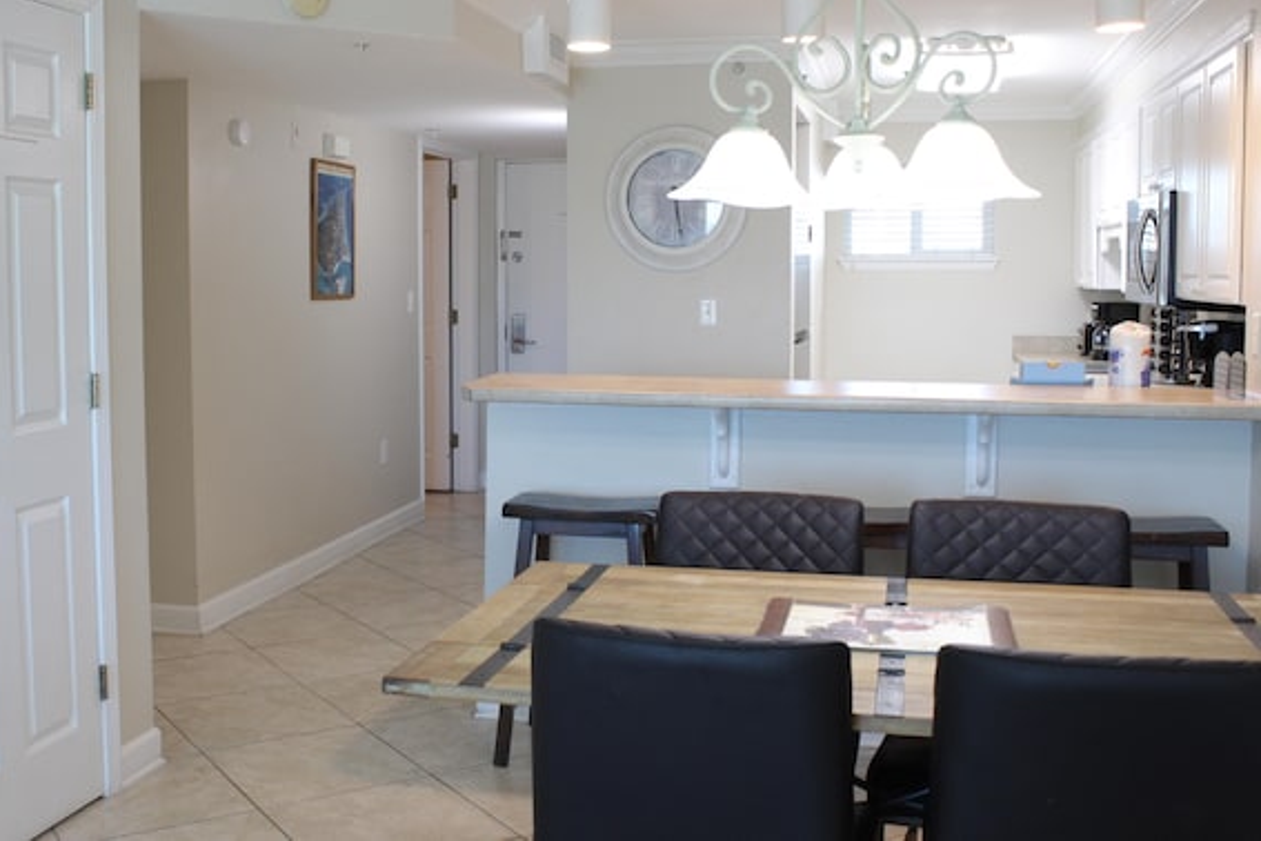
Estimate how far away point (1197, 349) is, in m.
4.97
